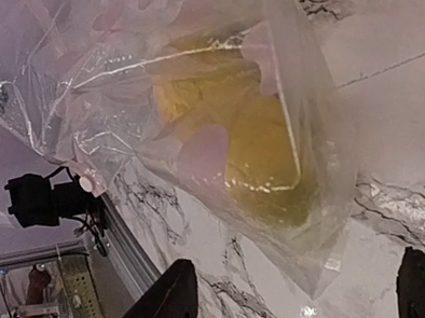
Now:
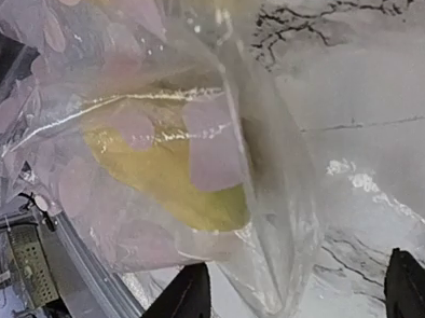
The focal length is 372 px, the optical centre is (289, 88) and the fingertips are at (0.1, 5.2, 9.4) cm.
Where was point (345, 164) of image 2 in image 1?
[359, 110]
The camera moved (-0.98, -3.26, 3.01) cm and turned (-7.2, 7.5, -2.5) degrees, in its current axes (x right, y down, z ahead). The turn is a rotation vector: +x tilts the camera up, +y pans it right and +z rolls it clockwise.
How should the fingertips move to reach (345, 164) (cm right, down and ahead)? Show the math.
Same point in image 1: (359, 110)
Lens distortion: small
Without the rotation = (359, 110) rotated by (7.2, -7.5, 2.5) degrees = (309, 65)
Disparity in y = 65 - 164 = -99 px
Pixels from centre = 65 - 88 = -23 px
Depth = (focal length * move down - pixels from centre * move ahead) / disparity = (372 * (-3.26) - (-23) * 3.01) / (-99) = (-1212.72 - (-69.23)) / (-99) = -1143.49 / (-99) = 11.6 cm
Right of the camera = (x - centre x) * depth / focal length = (345 - 289) * 11.6 / 372 = 1.7 cm
Down from the camera = (y - centre y) * depth / focal length = (164 - 88) * 11.6 / 372 = 2.4 cm
From the fingertips = (right, down, depth) - fingertips = (1.7, 2.4, 11.6) - (0.1, 5.2, 9.4) = (1.6, -2.8, 2.2) cm
Between the fingers? no
